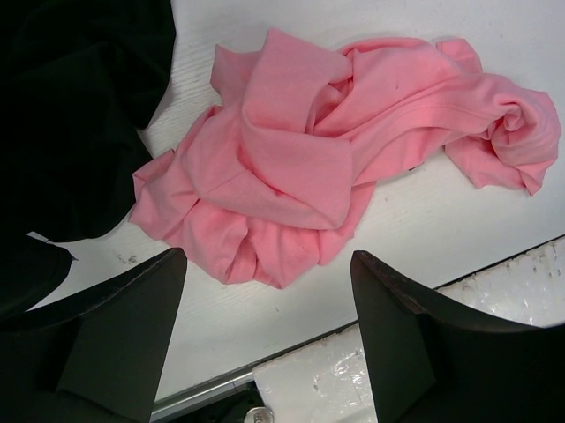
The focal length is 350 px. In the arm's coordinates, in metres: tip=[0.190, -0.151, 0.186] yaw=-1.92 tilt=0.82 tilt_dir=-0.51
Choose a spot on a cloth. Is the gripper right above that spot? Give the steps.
Cloth: pixel (263, 189)
Going straight down, the gripper lands at: (245, 225)
Gap right in the image ≈ 0.010 m
Gap up in the image ≈ 0.028 m
Image right, in the arm's axes = (cos(yaw), sin(yaw)) = (cos(-1.92), sin(-1.92)) = (-0.342, -0.940)
Image up, in the arm's axes = (-sin(yaw), cos(yaw)) = (0.940, -0.342)
Move = gap right × image right + gap up × image up = 0.010 × (-0.342, -0.940) + 0.028 × (0.940, -0.342) = (0.023, -0.019) m
Goal = tip + move = (0.190, -0.151) + (0.023, -0.019) = (0.213, -0.170) m
Distance to move = √(0.023² + (-0.019)²) = 0.030 m
Lined up (within 0.02 m)? 0.030 ≥ 0.02, so no
